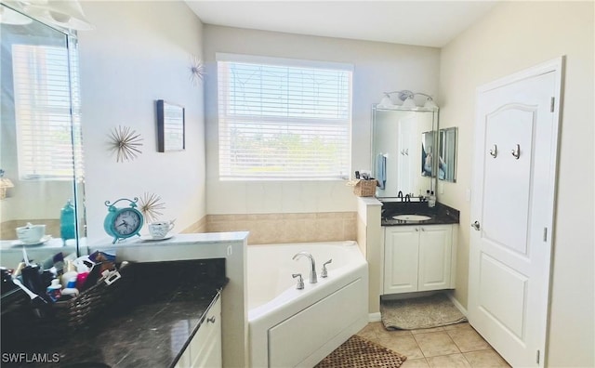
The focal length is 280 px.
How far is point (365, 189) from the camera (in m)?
2.840
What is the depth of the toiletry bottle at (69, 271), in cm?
113.8
